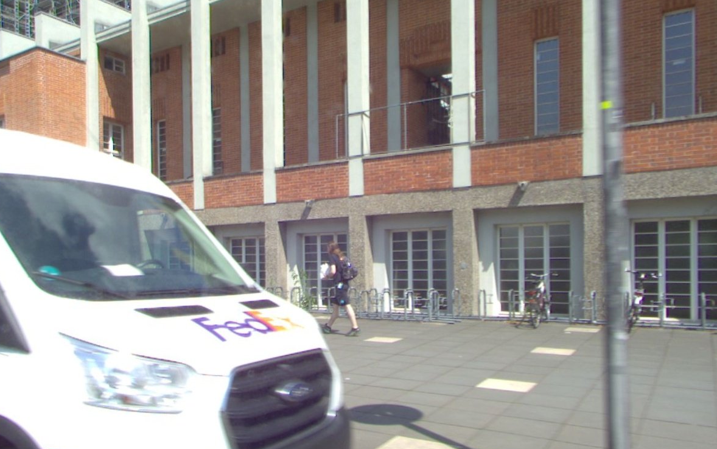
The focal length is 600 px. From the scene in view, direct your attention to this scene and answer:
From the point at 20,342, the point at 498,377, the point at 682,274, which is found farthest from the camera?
the point at 682,274

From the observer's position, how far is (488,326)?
13.1 meters

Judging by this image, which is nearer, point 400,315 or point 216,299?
point 216,299

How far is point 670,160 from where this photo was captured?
13483 millimetres

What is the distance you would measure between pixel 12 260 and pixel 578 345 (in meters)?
9.78

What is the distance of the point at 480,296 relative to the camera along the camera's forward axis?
1405cm

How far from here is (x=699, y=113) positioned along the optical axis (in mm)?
15607

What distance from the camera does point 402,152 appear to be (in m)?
19.1

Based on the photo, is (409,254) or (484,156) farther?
(409,254)

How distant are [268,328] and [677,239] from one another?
1335 cm

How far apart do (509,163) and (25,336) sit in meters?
13.6

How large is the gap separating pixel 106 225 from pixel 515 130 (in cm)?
1459

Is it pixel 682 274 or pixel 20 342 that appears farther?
pixel 682 274

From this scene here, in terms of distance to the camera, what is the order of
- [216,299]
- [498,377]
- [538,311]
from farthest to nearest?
[538,311] → [498,377] → [216,299]

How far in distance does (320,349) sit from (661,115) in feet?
49.4

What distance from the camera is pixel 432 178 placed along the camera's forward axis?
15827 mm

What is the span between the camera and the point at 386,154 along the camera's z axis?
1928cm

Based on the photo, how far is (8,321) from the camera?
2.46 m

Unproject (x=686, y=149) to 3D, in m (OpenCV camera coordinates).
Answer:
(6.59, -1.42, 13.38)

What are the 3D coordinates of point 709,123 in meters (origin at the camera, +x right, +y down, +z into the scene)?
(6.92, -1.88, 13.24)

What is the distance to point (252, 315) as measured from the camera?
125 inches

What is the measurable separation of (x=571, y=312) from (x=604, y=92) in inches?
401

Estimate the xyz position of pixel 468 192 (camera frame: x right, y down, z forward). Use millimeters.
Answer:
(2660, -734, 15391)
